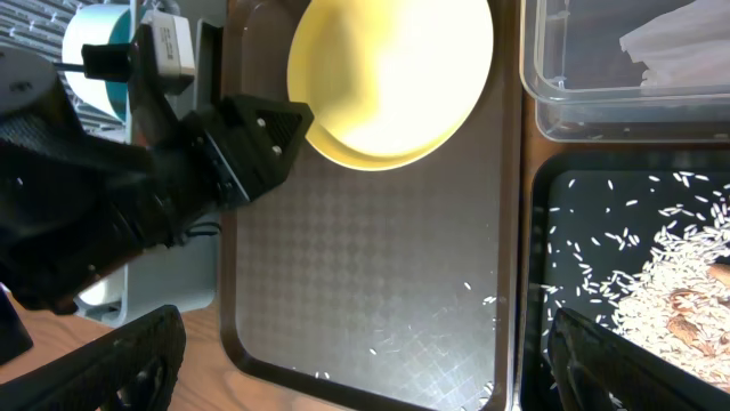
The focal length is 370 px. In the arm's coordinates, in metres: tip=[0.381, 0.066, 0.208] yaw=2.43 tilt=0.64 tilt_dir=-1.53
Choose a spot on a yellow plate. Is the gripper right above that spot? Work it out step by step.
Yellow plate: at (391, 56)
Spot straight below the gripper: (488, 254)
Error right in the image ≈ -0.080 m
Error up in the image ≈ 0.166 m
Image right, in the arm's axes = (cos(yaw), sin(yaw)) = (cos(2.43), sin(2.43)) = (-0.757, 0.653)
Image up, in the arm's axes = (-sin(yaw), cos(yaw)) = (-0.653, -0.757)
Move = error right * image right + error up * image up = -0.080 * (-0.757, 0.653) + 0.166 * (-0.653, -0.757) = (-0.048, -0.178) m
Target = tip + move = (0.381, 0.066) + (-0.048, -0.178) = (0.333, -0.112) m
Distance to move = sqrt((-0.048)^2 + (-0.178)^2) = 0.184 m
Lined up (within 0.02 m)? 0.184 >= 0.02, so no
